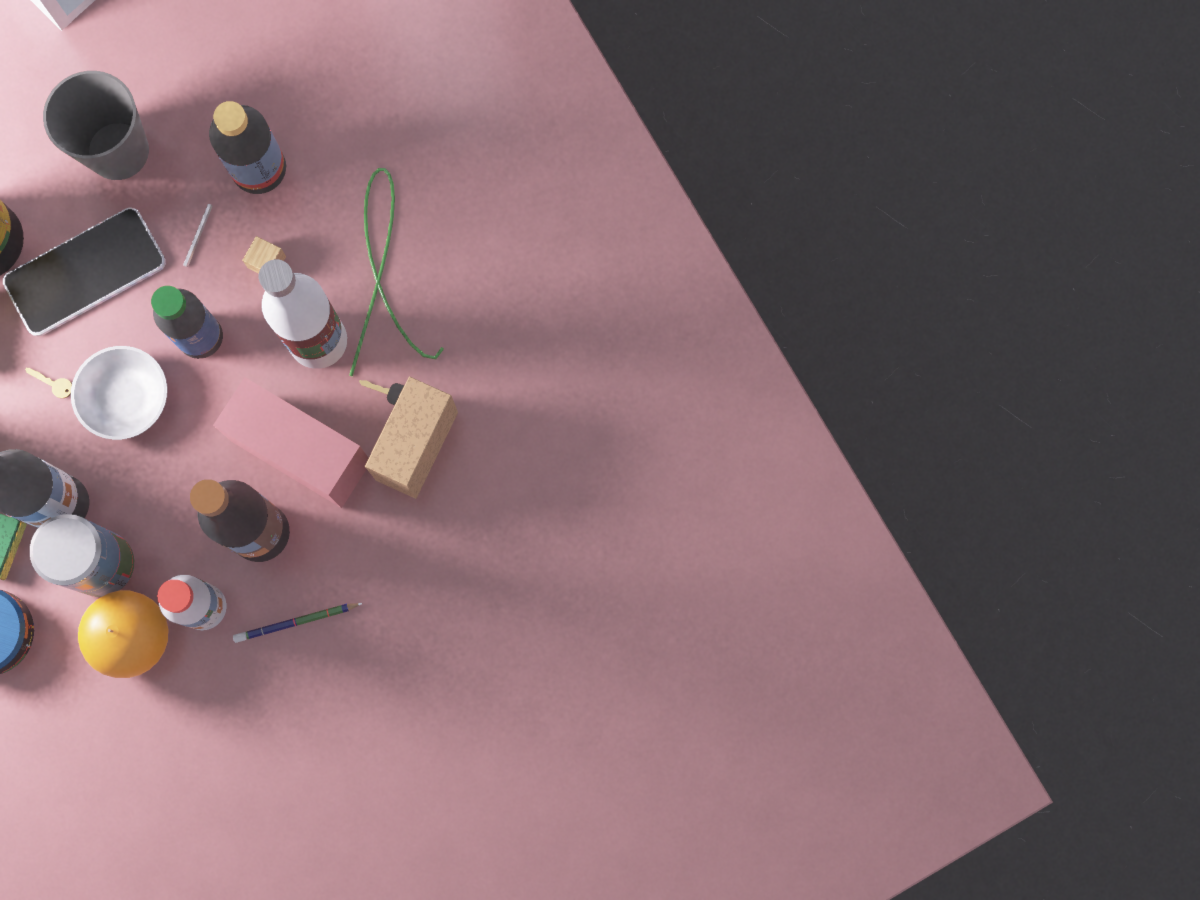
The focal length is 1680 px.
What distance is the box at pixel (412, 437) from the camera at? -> 1.61 m
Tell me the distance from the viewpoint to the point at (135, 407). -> 1.69 m
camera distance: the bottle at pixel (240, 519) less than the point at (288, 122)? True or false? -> true
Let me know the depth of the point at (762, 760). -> 1.63 m
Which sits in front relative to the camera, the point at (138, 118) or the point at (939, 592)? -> the point at (138, 118)
